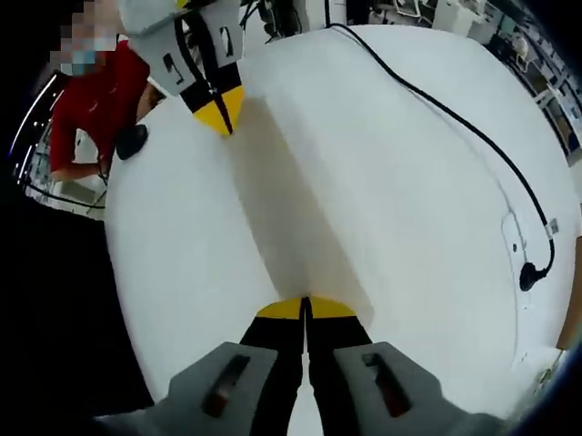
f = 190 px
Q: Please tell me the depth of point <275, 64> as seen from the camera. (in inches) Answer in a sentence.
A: As far as I can tell, point <275, 64> is 9.2 inches from the camera.
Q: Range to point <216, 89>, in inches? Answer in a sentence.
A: The camera is separated from point <216, 89> by 4.8 inches.
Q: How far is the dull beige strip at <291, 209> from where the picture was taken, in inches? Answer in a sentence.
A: The photo places the dull beige strip at <291, 209> at a depth of 6.6 inches.
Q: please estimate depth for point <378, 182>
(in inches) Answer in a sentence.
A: The distance between the lens and point <378, 182> is 6.4 inches.
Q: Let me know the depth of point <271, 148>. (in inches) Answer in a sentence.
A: The photo places point <271, 148> at a depth of 7.4 inches.
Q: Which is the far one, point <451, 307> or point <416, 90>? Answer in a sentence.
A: Between point <451, 307> and point <416, 90>, the greater distance from the camera belongs to point <416, 90>.
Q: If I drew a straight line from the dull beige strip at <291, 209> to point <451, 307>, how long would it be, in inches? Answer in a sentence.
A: distance from the dull beige strip at <291, 209> to point <451, 307> is roughly 7.0 inches
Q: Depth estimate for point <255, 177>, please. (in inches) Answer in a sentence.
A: Along the camera's viewing axis, point <255, 177> is 7.1 inches out.
